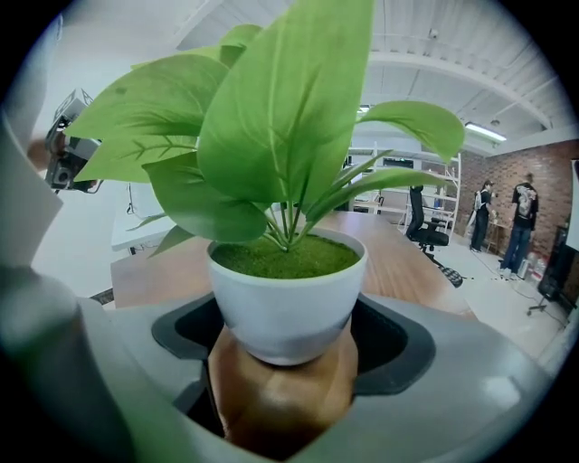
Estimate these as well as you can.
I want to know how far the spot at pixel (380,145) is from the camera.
307.7 cm
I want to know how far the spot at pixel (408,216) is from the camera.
229.3 cm
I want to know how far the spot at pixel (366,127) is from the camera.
266.5 cm
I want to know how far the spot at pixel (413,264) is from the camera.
19.8 cm
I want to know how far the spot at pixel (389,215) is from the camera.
349.6 cm
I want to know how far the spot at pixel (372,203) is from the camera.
184.7 cm
